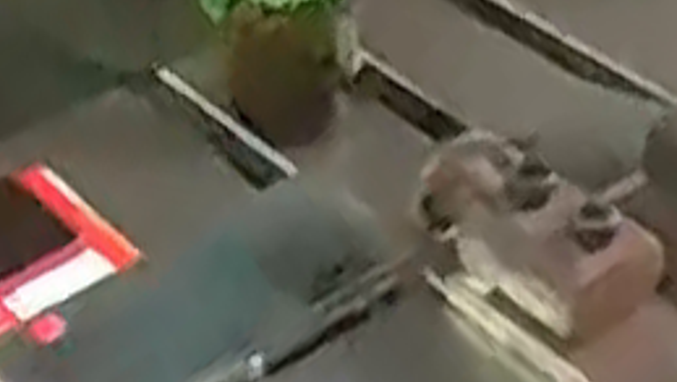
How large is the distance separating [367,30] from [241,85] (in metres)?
0.074

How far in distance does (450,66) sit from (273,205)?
4.89 inches

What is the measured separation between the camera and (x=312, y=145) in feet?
3.096

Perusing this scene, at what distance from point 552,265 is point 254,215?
363 millimetres

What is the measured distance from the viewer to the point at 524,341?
63.5 cm

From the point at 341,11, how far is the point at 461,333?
319 mm

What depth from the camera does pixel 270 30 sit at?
0.909 m

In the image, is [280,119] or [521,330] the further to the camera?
[280,119]

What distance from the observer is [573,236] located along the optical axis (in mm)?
608

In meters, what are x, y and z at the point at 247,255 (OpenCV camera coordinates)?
(-0.051, 0.036, 0.962)

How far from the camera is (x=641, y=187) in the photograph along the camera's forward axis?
70.1cm

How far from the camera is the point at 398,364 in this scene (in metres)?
0.635

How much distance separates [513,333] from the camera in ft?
2.087

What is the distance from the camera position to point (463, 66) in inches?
36.90

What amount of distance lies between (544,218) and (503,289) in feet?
0.104

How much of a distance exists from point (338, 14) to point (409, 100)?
0.063 m

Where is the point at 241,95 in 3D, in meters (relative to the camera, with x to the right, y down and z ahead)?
(-0.052, -0.052, 0.927)

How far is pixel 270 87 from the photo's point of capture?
92.8 cm

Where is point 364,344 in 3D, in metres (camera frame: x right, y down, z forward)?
(0.010, 0.058, 0.647)
